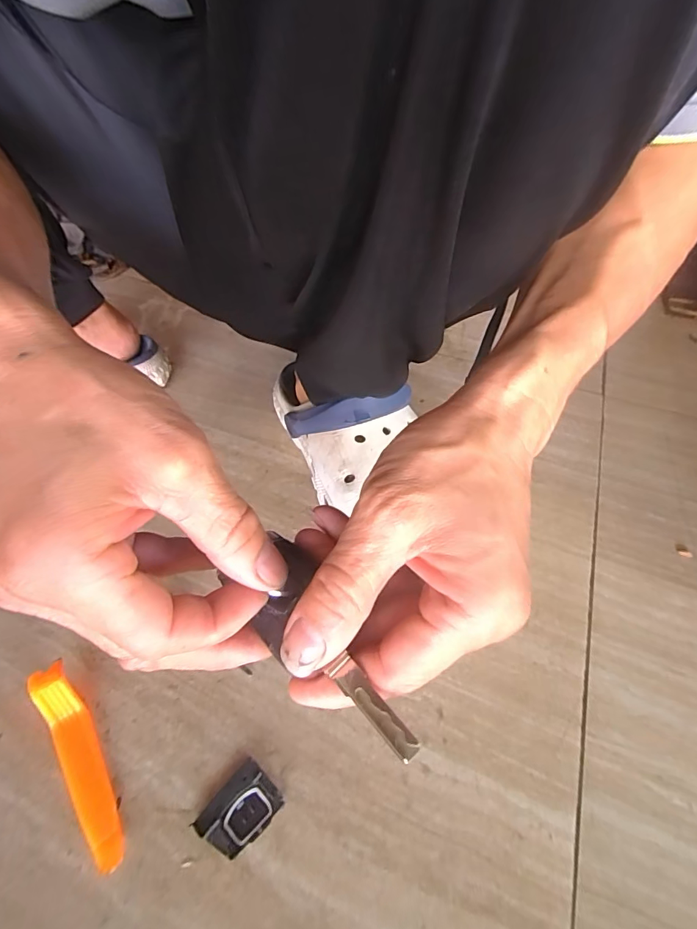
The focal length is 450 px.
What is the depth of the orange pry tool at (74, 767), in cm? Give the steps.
Opposite edges: (45, 669), (121, 863)
Physical span parallel to the image plane ≈ 11.3 cm
Span in pixels = √((121 − 45)² + (863 − 669)²) = 208 px
Distance = focal length × physical span ÷ span in pixels = 450 × 11.3 ÷ 208 = 24.4 cm
